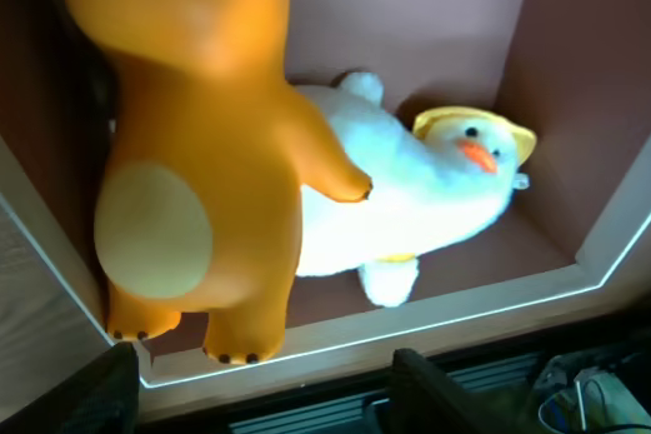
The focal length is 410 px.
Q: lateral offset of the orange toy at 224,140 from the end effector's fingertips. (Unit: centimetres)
1.0 to the left
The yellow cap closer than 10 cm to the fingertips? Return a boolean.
False
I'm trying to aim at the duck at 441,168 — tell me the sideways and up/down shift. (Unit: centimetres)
6.8 to the right; 2.1 up
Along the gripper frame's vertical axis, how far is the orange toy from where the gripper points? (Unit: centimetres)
4.4 up
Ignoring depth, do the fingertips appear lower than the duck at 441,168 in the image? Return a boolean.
True
